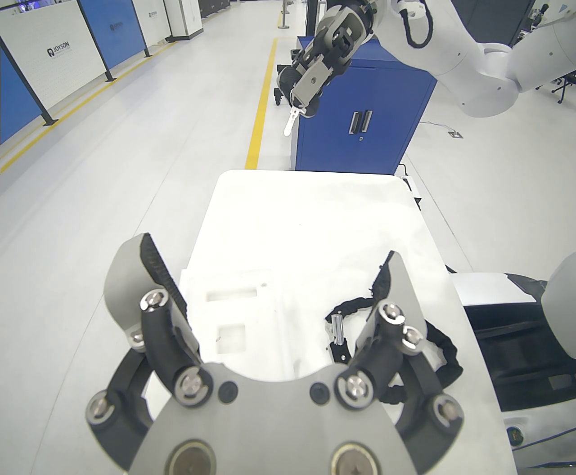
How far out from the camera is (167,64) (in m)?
3.606

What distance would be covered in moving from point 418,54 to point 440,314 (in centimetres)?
45.1

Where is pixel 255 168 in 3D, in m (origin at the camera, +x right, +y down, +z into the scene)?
(-0.164, -0.586, 1.731)

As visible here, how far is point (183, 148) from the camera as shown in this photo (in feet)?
6.324

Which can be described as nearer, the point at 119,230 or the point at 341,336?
the point at 341,336

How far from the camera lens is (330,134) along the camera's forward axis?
3.754 ft

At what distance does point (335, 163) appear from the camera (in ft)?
4.233

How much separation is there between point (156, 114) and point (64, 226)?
5.455ft

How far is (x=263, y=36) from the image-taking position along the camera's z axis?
4.662 metres

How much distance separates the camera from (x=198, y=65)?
3.459m

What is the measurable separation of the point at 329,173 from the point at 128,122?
2.629 metres

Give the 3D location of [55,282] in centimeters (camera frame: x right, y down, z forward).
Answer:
(-123.6, 23.0, 112.8)

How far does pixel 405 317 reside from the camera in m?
0.085

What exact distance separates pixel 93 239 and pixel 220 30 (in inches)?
265.74

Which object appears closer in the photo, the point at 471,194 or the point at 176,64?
the point at 471,194

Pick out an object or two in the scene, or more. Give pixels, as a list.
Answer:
- key (291, 122)

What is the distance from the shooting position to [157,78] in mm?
3144

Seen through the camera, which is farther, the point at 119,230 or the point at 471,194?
the point at 471,194
